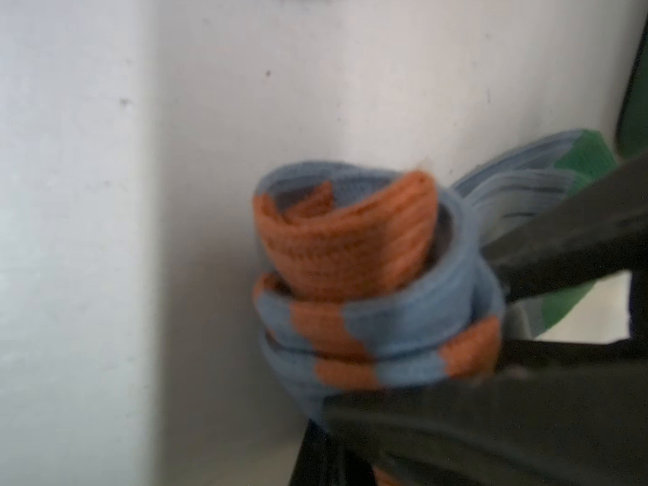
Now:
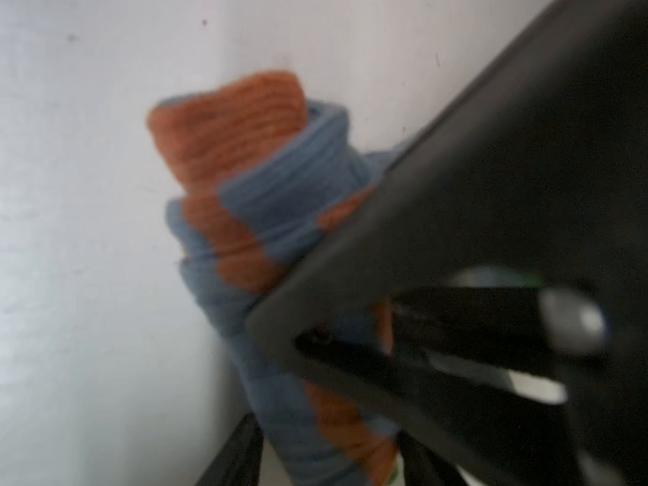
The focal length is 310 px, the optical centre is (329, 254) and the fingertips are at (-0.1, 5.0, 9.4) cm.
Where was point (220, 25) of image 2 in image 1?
[285, 75]
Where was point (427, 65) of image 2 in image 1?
[479, 102]
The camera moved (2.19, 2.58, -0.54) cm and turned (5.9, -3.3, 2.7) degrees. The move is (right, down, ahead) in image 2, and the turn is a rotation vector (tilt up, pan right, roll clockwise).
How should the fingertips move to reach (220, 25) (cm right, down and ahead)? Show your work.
In image 1: (285, 75)
Lens distortion: small
With the camera's turn undone = (285, 75) rotated by (-5.9, 3.3, -2.7) degrees = (298, 118)
Parallax in y = 118 − 25 = 93 px
Pixels from centre = 118 − 254 = -136 px
Depth = (focal length × move down − pixels from centre × move ahead) ÷ parallax = (310 × 2.58 − (-136) × (-0.54)) ÷ 93 = (799.8 − 73.44) ÷ 93 = 726.36 ÷ 93 = 7.8 cm
Right of the camera ≈ -2.8 cm
Down from the camera ≈ -5.4 cm
From the fingertips = (right, down, depth) − fingertips = (-2.8, -5.4, 7.8) − (-0.1, 5.0, 9.4) = (-2.7, -10.4, -1.6) cm
Between the fingers? no
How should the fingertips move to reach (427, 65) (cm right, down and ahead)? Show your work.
In image 1: (479, 102)
Lens distortion: small
With the camera's turn undone = (479, 102) rotated by (-5.9, 3.3, -2.7) degrees = (488, 129)
Parallax in y = 129 − 65 = 64 px
Pixels from centre = 129 − 254 = -125 px
Depth = (focal length × move down − pixels from centre × move ahead) ÷ parallax = (310 × 2.58 − (-125) × (-0.54)) ÷ 64 = (799.8 − 67.5) ÷ 64 = 732.3 ÷ 64 = 11.4 cm
Right of the camera ≈ 3.6 cm
Down from the camera ≈ -6.5 cm
From the fingertips = (right, down, depth) − fingertips = (3.6, -6.5, 11.4) − (-0.1, 5.0, 9.4) = (3.7, -11.5, 2.0) cm
Between the fingers? no
